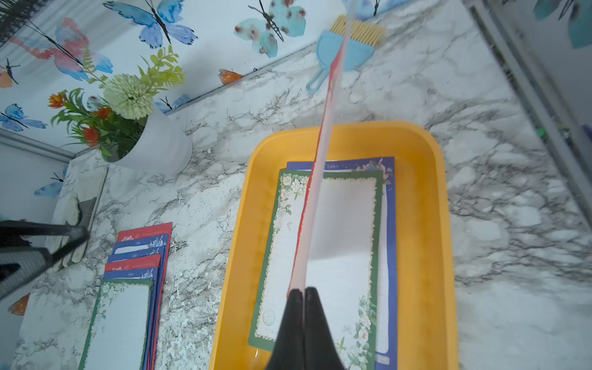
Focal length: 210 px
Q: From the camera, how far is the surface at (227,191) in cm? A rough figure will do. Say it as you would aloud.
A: forty centimetres
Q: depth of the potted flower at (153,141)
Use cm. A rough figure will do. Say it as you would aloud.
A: thirty-seven centimetres
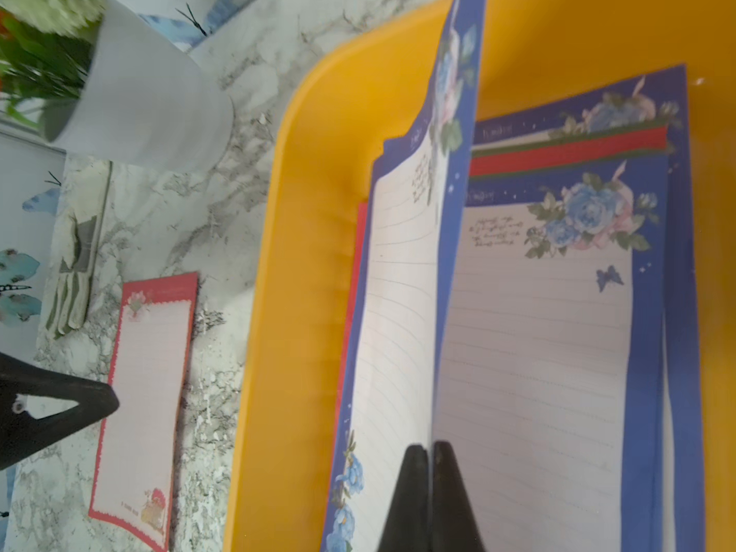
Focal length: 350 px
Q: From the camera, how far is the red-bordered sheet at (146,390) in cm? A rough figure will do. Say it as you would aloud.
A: forty-one centimetres
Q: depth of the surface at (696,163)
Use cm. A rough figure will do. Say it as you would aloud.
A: thirteen centimetres
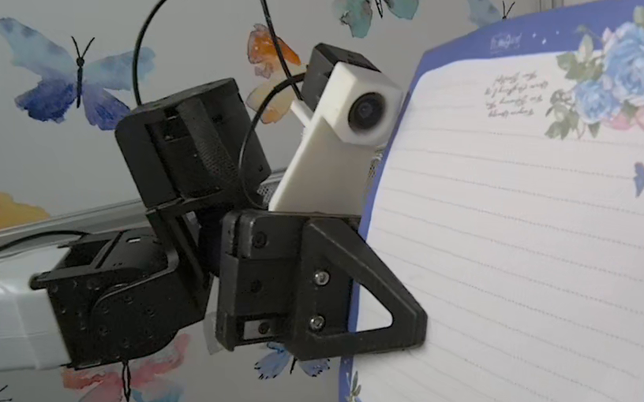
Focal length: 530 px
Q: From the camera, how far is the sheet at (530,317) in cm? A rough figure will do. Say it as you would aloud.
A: seventeen centimetres
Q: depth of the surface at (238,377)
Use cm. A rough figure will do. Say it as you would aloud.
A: seventy-nine centimetres
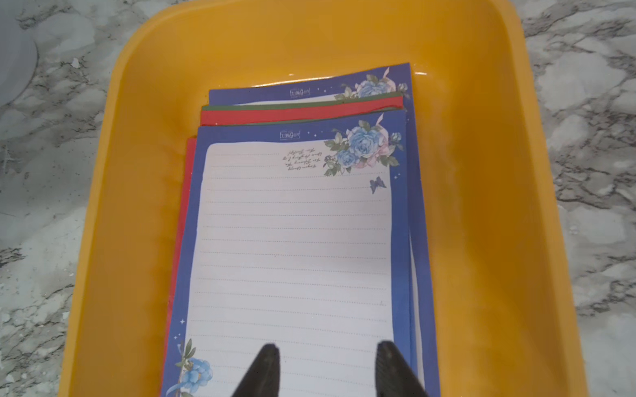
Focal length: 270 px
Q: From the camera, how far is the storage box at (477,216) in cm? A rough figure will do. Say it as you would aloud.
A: eighteen centimetres
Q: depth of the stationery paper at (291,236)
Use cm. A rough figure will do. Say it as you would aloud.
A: twenty centimetres
